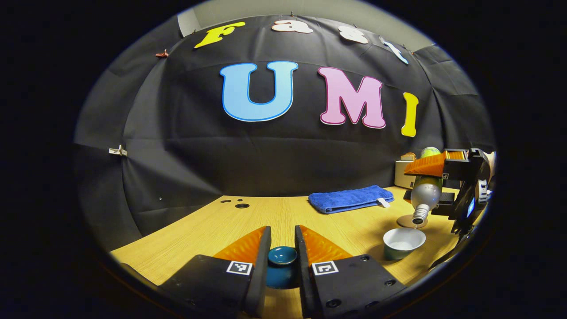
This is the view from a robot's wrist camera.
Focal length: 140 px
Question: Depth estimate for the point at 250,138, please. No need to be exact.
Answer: 55 cm.

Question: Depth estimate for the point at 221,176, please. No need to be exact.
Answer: 58 cm.

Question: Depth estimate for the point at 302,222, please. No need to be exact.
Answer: 36 cm.

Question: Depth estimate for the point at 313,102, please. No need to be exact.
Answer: 52 cm.

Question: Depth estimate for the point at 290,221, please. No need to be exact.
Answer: 37 cm.

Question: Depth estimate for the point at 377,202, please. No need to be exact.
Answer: 43 cm.

